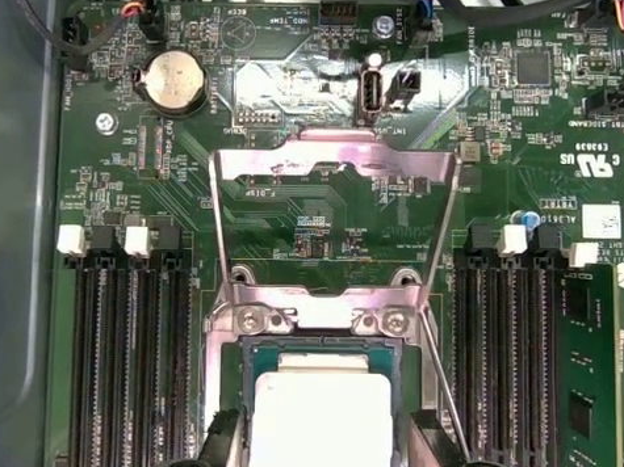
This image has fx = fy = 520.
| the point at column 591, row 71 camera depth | 18 centimetres. |
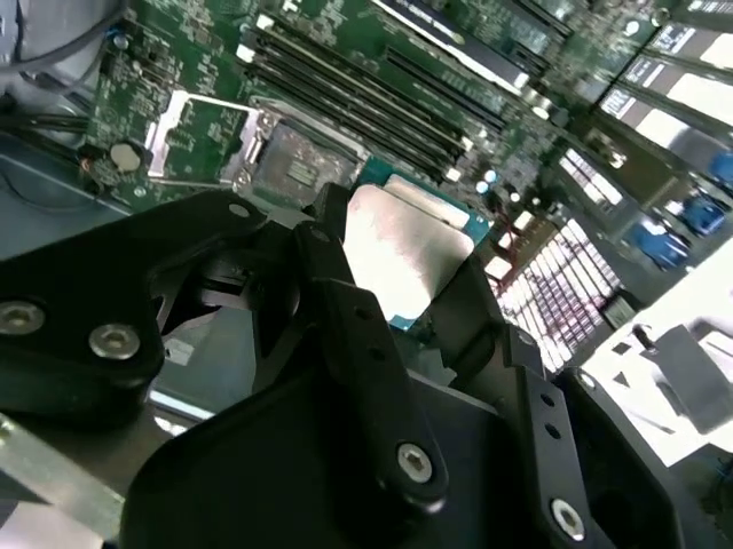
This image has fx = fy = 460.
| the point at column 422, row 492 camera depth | 6 centimetres. |
